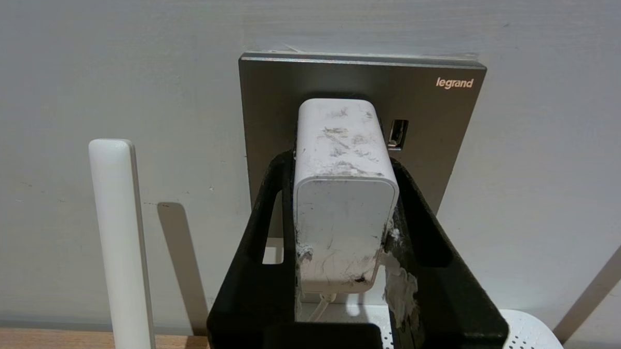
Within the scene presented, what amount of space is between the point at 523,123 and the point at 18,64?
20.5 centimetres

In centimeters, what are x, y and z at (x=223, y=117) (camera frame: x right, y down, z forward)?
(-3.7, -2.4, 14.1)

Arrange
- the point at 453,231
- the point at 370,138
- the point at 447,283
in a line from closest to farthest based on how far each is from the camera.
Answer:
the point at 447,283 → the point at 370,138 → the point at 453,231

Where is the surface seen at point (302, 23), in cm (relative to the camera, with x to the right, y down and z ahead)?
(-0.3, -5.4, 12.2)

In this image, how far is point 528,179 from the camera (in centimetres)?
15.6

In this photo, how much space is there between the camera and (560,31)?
12.3 cm

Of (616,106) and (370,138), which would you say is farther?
(616,106)

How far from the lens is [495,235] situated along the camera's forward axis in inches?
6.93

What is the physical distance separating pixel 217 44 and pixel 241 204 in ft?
0.25

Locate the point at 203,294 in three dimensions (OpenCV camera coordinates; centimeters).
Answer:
(-6.7, 7.4, 20.8)

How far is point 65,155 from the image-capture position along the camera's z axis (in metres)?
0.15

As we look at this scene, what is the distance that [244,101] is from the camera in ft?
0.42

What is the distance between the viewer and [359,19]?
12.1 cm

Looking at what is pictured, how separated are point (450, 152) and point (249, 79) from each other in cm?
8.6

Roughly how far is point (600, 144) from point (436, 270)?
0.12m

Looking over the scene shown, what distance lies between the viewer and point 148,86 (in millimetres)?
134

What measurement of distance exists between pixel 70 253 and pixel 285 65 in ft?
0.56

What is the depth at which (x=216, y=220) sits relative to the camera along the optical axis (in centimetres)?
17.3

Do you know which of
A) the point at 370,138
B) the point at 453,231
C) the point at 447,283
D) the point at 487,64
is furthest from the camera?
the point at 453,231

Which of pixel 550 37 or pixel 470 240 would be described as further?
pixel 470 240

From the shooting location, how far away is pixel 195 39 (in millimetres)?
125

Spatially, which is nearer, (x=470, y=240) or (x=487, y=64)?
(x=487, y=64)

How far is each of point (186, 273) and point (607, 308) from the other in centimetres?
25.6
